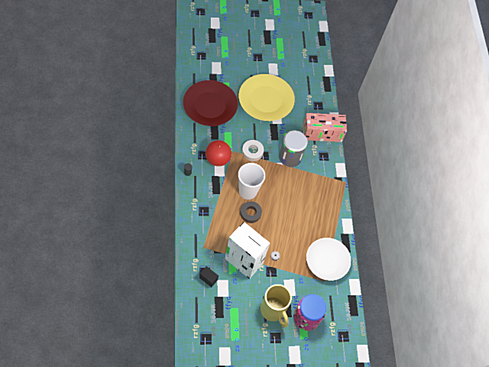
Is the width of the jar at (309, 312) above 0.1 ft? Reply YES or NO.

YES.

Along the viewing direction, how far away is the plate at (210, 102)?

7.3 ft.

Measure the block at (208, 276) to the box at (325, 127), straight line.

2.0 ft.

